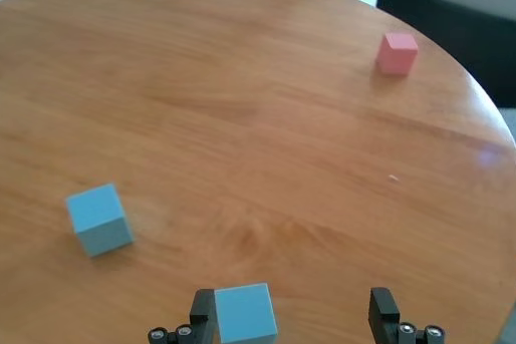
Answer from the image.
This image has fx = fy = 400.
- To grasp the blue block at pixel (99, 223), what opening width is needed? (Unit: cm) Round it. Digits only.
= 3
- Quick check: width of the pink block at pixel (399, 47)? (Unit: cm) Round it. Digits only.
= 4
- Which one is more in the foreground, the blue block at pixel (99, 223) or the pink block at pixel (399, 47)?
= blue block
